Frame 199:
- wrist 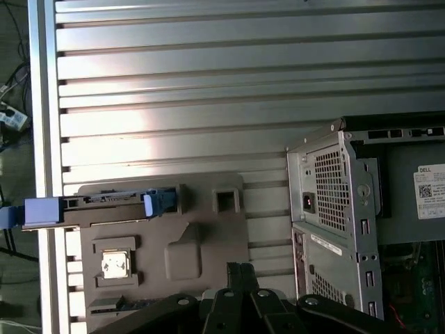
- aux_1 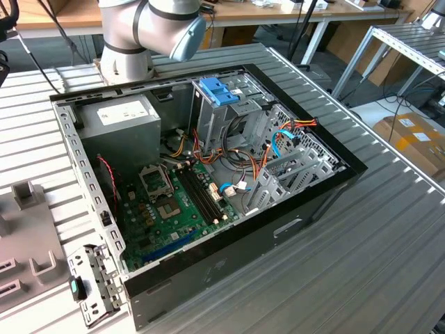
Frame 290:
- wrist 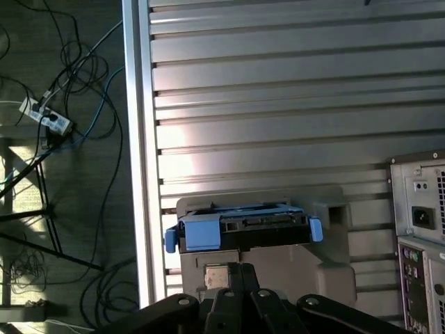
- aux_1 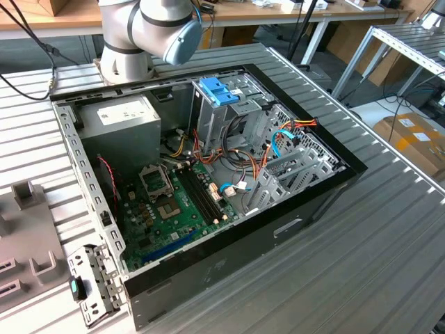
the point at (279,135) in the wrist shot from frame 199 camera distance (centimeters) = 38
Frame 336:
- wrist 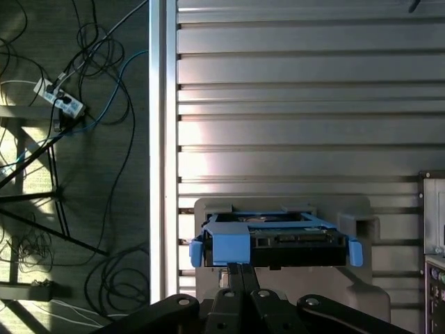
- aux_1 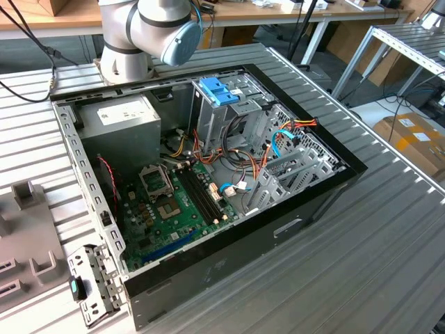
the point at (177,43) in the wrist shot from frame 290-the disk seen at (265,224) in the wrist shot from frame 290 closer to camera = disk seen at (265,224) in the wrist shot from frame 290
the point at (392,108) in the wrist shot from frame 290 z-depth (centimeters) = 37
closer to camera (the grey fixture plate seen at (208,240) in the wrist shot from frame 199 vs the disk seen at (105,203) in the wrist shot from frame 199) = disk
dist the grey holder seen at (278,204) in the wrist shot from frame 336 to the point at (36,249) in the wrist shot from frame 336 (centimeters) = 128
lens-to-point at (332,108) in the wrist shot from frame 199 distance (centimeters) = 38
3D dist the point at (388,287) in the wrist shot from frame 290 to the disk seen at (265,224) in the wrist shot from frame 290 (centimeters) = 26
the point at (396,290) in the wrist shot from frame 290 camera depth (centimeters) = 35
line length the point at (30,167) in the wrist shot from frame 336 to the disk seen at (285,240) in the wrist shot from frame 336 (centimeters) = 134
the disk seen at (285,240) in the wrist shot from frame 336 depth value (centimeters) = 19
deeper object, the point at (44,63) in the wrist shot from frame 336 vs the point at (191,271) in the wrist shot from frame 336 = point at (44,63) in the wrist shot from frame 336
